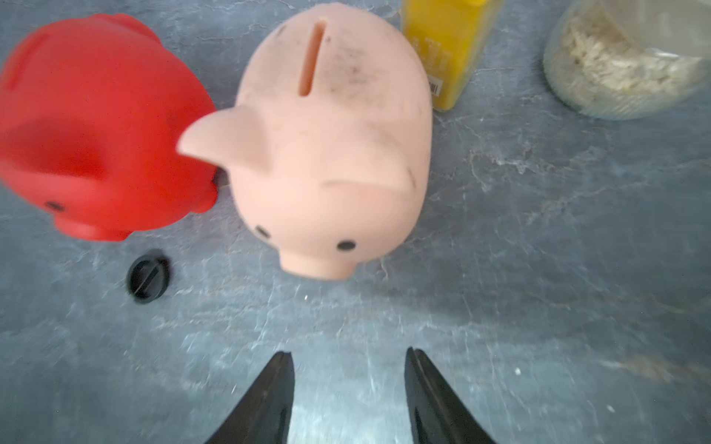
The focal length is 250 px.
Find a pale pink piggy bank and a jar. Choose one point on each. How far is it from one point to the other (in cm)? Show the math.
Pale pink piggy bank: at (322, 142), depth ≈ 8.3 cm
Jar: at (628, 51), depth ≈ 12.4 cm
Difference in the image plane ≈ 15.8 cm
Depth difference = 12.4 - 8.3 = 4.1 cm
Total distance = √(difference in the image plane² + depth difference²) = √(15.8² + 4.1²) = 16.3 cm
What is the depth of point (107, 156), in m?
0.124
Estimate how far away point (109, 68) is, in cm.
12.4
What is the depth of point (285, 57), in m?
0.092
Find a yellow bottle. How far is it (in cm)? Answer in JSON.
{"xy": [445, 26], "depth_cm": 12.1}
